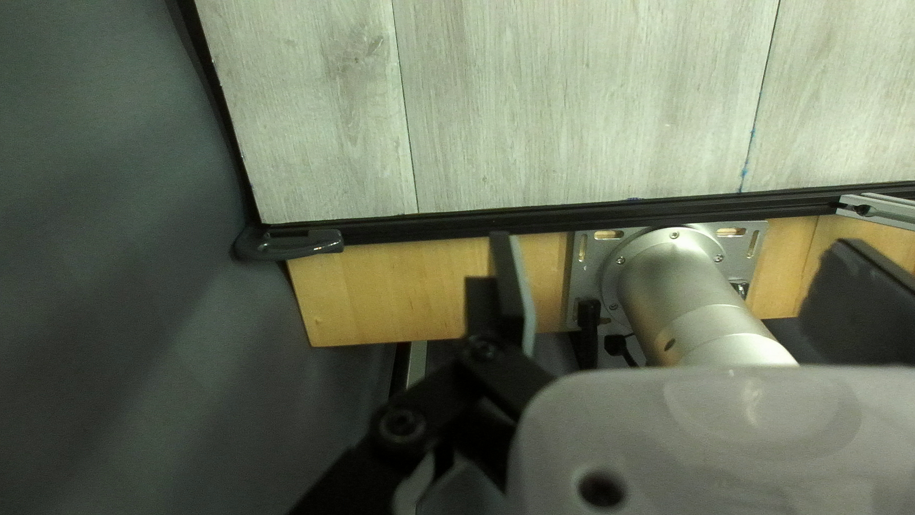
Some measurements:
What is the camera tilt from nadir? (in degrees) ~30 degrees
